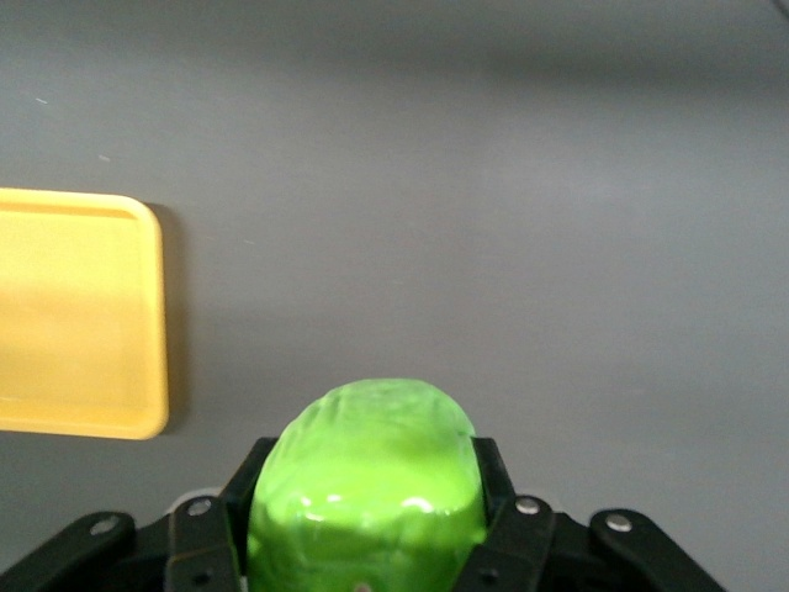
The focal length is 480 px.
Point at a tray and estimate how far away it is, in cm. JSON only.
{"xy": [75, 310], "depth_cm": 52.6}
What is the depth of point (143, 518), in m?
0.57
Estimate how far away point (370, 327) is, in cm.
52.0
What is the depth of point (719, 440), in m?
0.53
